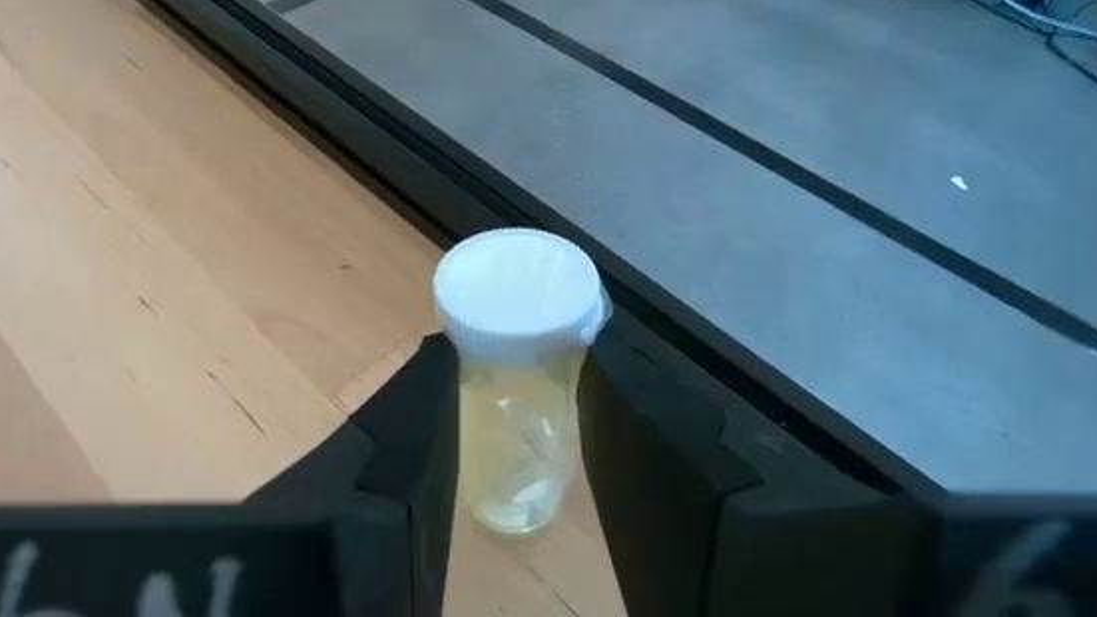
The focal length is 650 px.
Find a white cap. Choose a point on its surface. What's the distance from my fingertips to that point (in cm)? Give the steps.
Where the fingertips would meet: pixel (528, 362), depth ≈ 10.9 cm
White cap: pixel (516, 287), depth ≈ 10.4 cm
Forward = object depth − fingertip depth = 10.4 − 10.9 = -0.5 cm
Right of the fingertips ≈ -0.2 cm
Down from the fingertips ≈ -1.3 cm
Total distance = √(forward² + right² + down²) = √((-0.5)² + (-0.2)² + (-1.3)²) = 1.4 cm
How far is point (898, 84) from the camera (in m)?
1.744
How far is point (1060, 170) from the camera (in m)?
1.564
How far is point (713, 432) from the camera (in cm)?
7.0
